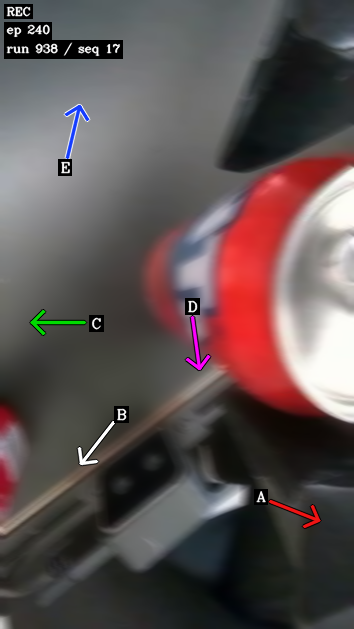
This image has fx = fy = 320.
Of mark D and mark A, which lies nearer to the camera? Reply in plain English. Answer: Pretty sure it's mark A.
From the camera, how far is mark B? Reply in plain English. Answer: About 17.5 centimetres from the camera.
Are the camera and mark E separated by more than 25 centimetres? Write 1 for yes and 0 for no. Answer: 0
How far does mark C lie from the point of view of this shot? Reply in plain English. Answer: About 15.9 centimetres.
